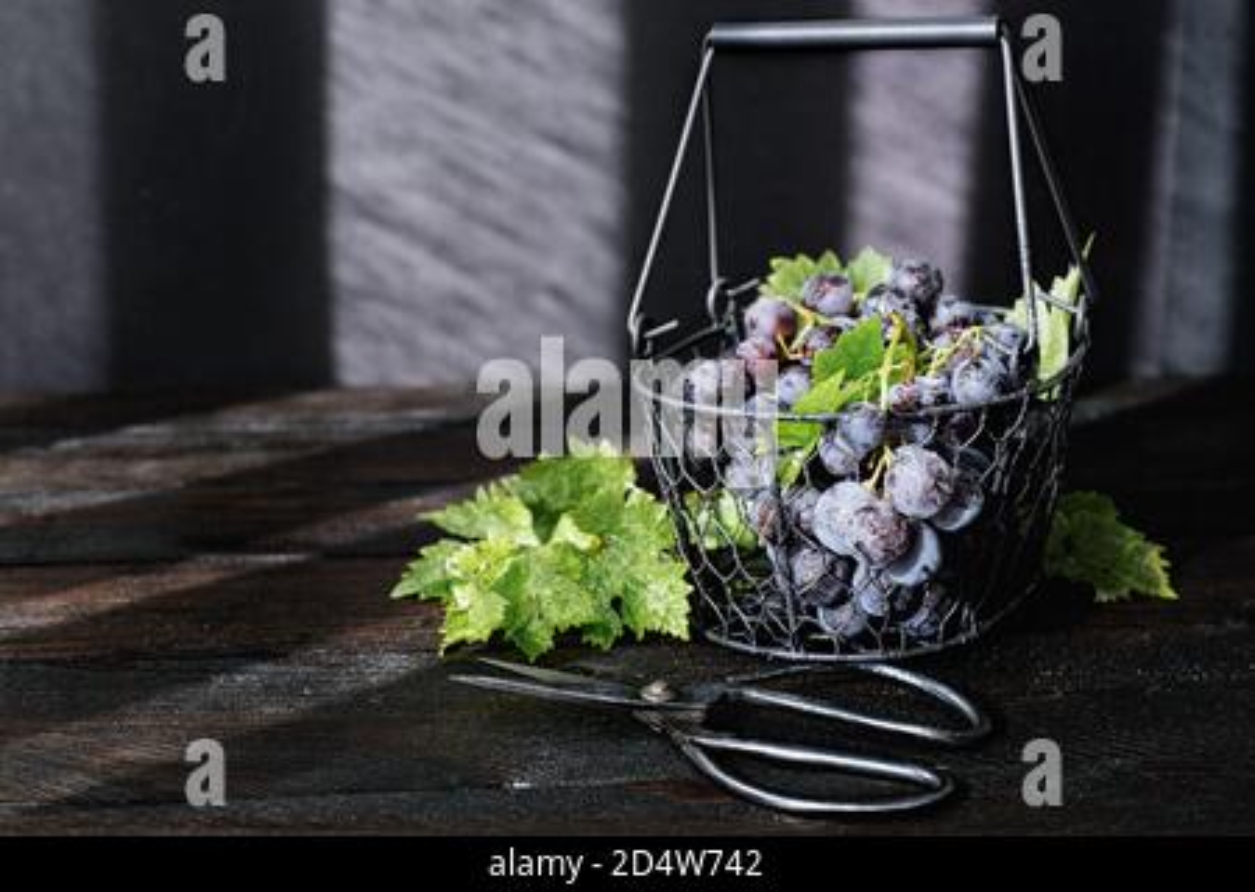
<question>From this vantage point, how far off is the metal garden shears seen at (743, 692)? A rough figure will do.</question>
<answer>about 34 in</answer>
<question>Tell me the distance between the camera and the wire basket handle seen at (863, 40). A rough figure will do.</question>
<answer>about 36 in</answer>
<question>please estimate depth for the basket rim seen at (893, 413)
A rough figure will do.</question>
<answer>about 34 in</answer>
<question>Would you say the dark purple grape seen at (918, 483) sits under 60 in away from the camera? True or false?</question>
<answer>true</answer>
<question>Of point (288, 561) and the bunch of grapes seen at (868, 444), which sits deeper in the scene?</question>
<answer>point (288, 561)</answer>
<question>Let me know the depth of the black wire basket seen at (952, 430). A rough figure will do.</question>
<answer>about 35 in</answer>
